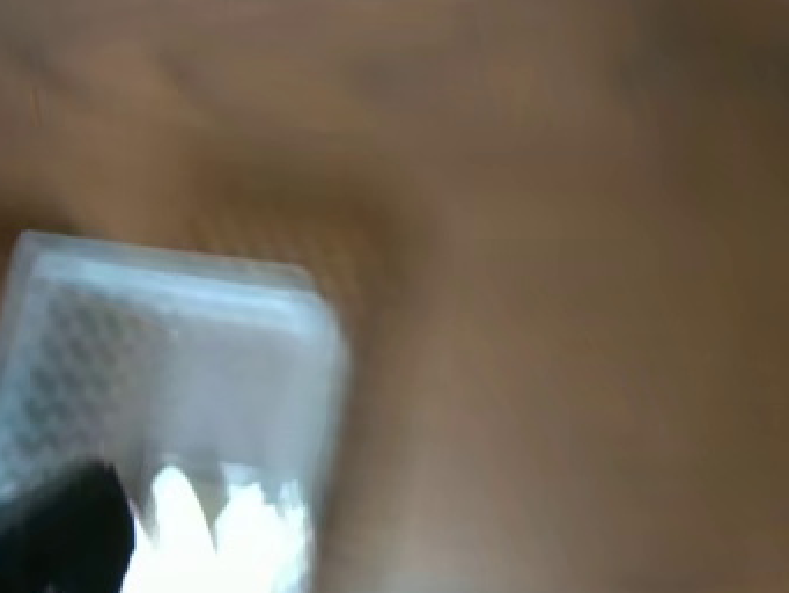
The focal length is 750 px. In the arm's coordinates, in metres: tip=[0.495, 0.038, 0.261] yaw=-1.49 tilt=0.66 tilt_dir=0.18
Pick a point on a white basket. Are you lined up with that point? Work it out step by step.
White basket: at (151, 353)
Spot straight below the gripper: (514, 447)
Offset right in the image ≈ -0.185 m
Offset up in the image ≈ 0.044 m
Image right, in the arm's axes = (cos(yaw), sin(yaw)) = (cos(-1.49), sin(-1.49)) = (0.081, -0.997)
Image up, in the arm's axes = (-sin(yaw), cos(yaw)) = (0.997, 0.081)
Move = offset right × image right + offset up × image up = -0.185 × (0.081, -0.997) + 0.044 × (0.997, 0.081) = (0.029, 0.188) m
Target = tip + move = (0.495, 0.038) + (0.029, 0.188) = (0.524, 0.226) m
Length of the move = √(0.029² + 0.188²) = 0.190 m
Lined up (within 0.02 m)? 0.190 ≥ 0.02, so no
